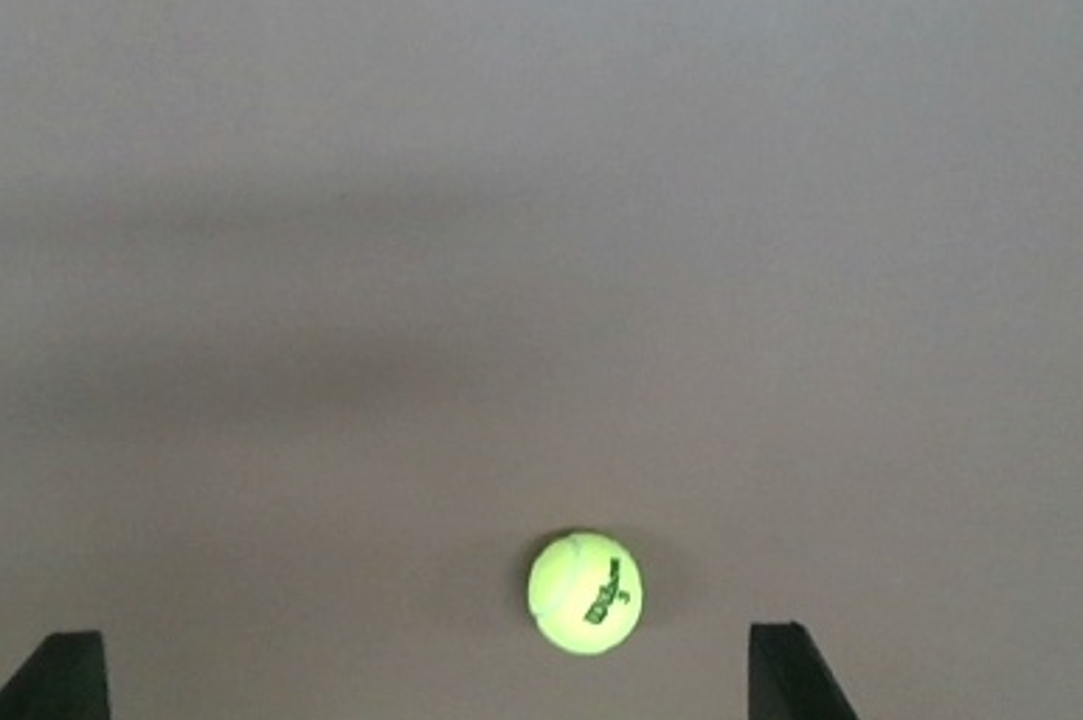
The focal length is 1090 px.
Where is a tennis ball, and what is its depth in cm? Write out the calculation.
Pixel: (583, 592)
Edge pixels: (586, 530), (586, 656)
Size in the image = 656 - 530 = 126 px
Actual size ~ 7.2 cm
Depth = focal length * actual size / size in the image = 1090 * 7.2 / 126 = 62.3 cm
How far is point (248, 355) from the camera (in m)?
0.660
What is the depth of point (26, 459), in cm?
67.6
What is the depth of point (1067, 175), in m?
0.627
